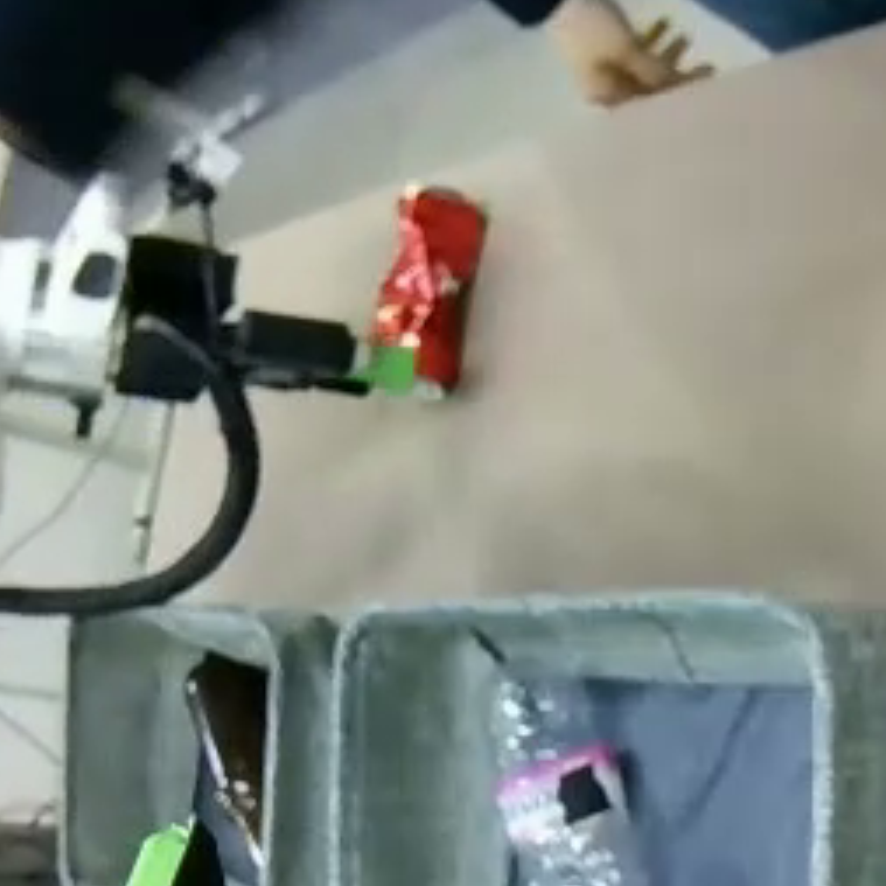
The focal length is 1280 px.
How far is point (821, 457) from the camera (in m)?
0.569
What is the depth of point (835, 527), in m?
0.557
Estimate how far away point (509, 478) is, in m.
0.730
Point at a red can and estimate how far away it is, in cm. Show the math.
Location: (432, 278)
Edges: (385, 283), (471, 298)
Span in pixels = √((471 - 385)² + (298 - 283)²) = 87 px
True span ≈ 5.4 cm
Depth = focal length · true span / span in pixels = 1280 · 5.4 / 87 = 79.4 cm
